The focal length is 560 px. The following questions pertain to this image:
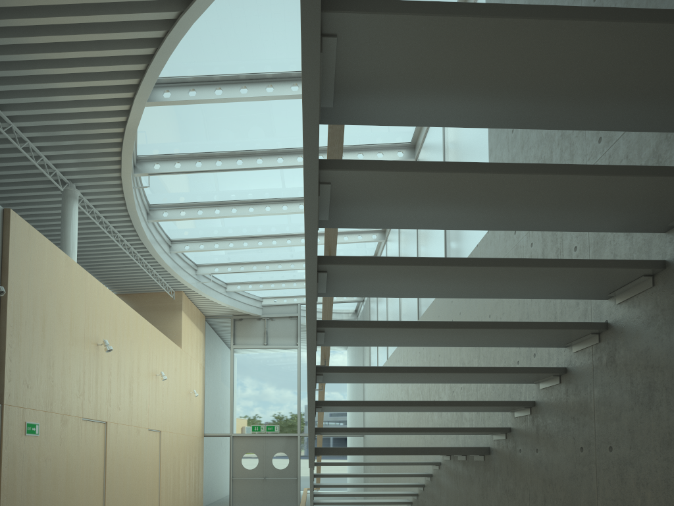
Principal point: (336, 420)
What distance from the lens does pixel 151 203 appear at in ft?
31.9

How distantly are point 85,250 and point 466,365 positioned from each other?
8.13 m

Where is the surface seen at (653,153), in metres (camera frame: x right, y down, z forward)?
(1.42, -1.20, 2.52)

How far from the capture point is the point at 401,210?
2.20 meters

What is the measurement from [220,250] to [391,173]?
34.2 feet

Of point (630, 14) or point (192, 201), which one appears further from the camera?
point (192, 201)

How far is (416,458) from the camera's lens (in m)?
8.18

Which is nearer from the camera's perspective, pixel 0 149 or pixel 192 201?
pixel 0 149

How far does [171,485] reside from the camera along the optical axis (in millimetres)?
12604

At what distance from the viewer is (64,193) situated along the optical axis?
7.69 meters

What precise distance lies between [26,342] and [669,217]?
6.20 meters

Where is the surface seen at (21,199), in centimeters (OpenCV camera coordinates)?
(-460, -322, 814)

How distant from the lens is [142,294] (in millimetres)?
13646

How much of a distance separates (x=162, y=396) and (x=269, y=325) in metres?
5.68

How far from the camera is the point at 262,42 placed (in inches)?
235

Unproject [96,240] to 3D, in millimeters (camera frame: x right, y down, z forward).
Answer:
(-4288, -3200, 9967)

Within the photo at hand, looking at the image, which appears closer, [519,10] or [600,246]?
[519,10]

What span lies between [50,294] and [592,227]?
637cm

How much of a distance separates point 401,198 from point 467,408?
2165 millimetres

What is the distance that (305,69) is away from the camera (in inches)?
59.0

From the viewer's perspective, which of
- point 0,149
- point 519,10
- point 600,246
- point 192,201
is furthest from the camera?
point 192,201

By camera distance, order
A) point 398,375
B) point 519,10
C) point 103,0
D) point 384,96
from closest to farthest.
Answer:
point 519,10 → point 384,96 → point 398,375 → point 103,0

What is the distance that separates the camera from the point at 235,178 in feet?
29.6
